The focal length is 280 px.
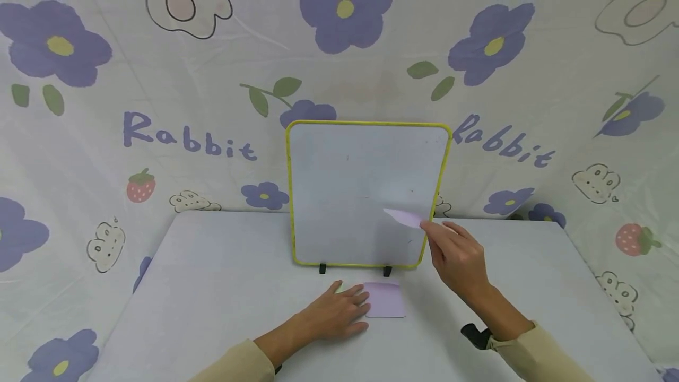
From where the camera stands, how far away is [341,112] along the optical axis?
480mm

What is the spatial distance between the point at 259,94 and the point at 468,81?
34.3cm

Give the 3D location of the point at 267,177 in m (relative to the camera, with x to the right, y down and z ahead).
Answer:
(-0.155, -0.031, 0.641)

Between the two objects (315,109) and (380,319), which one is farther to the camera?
(380,319)

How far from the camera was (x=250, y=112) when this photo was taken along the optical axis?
1.630ft

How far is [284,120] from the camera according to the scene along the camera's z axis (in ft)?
1.665

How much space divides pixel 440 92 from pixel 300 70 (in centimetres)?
23.2

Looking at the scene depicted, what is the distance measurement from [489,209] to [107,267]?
853 mm

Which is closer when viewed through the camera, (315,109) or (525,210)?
(315,109)

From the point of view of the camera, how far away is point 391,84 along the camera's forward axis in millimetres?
447

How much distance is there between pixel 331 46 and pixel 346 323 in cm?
49.6

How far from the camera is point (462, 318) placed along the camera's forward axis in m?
0.533

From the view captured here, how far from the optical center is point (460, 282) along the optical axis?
1.326 feet

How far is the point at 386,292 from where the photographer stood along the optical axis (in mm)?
586

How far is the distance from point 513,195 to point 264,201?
617 millimetres

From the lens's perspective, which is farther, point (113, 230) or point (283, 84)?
point (113, 230)

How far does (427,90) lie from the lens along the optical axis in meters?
0.455

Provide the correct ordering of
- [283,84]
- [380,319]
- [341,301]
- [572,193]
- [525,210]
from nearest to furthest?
[283,84] < [341,301] < [380,319] < [572,193] < [525,210]

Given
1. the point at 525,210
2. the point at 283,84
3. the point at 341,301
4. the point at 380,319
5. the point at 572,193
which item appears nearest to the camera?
the point at 283,84

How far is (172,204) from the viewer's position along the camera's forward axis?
70.5cm

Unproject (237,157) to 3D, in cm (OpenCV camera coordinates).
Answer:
(-20.6, -7.8, 59.0)

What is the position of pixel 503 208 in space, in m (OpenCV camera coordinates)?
(0.433, 0.052, 0.707)

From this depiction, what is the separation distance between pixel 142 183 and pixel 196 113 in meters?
0.247
